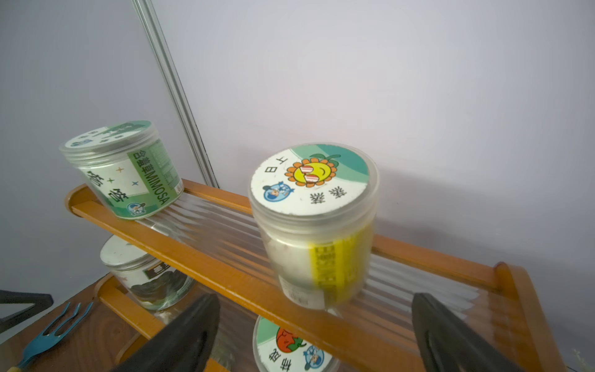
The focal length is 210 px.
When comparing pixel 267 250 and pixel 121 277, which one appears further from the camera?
pixel 121 277

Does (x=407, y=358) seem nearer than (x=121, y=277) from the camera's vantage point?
Yes

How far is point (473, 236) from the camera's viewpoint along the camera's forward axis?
0.32 meters

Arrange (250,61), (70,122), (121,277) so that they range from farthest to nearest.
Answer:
(70,122) > (250,61) > (121,277)

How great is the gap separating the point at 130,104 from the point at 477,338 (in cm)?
75.1

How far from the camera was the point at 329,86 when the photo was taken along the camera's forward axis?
339 mm

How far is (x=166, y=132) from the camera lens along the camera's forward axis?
2.059 feet

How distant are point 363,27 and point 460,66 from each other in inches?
4.99

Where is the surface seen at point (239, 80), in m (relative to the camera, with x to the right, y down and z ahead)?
(-0.145, -0.213, 0.444)

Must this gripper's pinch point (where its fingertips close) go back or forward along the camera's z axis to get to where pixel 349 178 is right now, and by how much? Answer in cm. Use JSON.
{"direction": "forward", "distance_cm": 2.8}

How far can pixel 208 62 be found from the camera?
47.4 cm

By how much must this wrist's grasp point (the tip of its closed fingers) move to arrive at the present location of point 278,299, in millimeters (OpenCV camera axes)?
(-21, 25, 55)

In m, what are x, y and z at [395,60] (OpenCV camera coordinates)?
(0.114, -0.154, 0.271)

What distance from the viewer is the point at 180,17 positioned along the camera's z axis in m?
0.46

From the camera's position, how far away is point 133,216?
8.92 inches

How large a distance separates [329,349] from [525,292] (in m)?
0.14

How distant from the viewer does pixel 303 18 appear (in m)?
0.31

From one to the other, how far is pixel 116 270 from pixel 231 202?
0.16m

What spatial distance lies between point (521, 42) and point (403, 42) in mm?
112

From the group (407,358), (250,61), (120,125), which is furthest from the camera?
(250,61)

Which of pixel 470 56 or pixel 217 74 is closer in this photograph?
pixel 470 56

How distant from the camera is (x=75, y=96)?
0.46 metres

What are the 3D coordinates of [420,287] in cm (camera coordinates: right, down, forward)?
(8.5, 7.0, 15.8)

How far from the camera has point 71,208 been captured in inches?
10.42

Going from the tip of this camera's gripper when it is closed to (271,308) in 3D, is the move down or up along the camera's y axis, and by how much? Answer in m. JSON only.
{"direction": "down", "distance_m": 0.028}

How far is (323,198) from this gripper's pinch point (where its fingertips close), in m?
0.05

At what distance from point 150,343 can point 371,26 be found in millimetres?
341
